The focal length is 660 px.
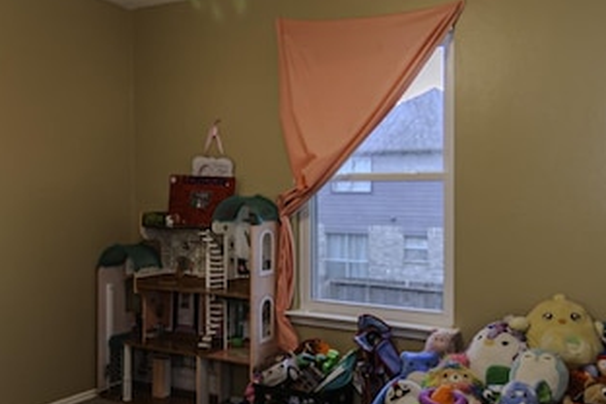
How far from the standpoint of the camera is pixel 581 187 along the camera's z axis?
2.94 metres

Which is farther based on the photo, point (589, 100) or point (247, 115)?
point (247, 115)

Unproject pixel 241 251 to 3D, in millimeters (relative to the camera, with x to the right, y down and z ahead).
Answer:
(-350, 281, 3749)

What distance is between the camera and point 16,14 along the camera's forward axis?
3453mm

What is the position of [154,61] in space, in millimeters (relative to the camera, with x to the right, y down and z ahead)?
(-933, -880, 4139)

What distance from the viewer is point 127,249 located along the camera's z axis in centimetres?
390

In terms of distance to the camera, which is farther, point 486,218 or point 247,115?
point 247,115

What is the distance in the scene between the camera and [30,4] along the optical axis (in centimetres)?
353

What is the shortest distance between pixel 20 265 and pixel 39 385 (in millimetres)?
689

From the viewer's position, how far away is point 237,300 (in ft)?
12.3

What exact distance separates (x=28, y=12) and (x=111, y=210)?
124cm

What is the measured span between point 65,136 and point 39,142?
186mm

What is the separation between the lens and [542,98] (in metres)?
3.02

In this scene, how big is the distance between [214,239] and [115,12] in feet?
5.25

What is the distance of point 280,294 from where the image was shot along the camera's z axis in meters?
3.65

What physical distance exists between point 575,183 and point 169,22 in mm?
2514

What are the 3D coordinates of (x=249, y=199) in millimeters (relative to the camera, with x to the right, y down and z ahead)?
(-292, -15, 3580)

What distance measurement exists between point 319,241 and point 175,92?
130 cm

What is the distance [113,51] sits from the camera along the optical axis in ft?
13.4

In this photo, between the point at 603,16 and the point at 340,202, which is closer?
the point at 603,16

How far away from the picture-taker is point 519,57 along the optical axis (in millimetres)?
3073
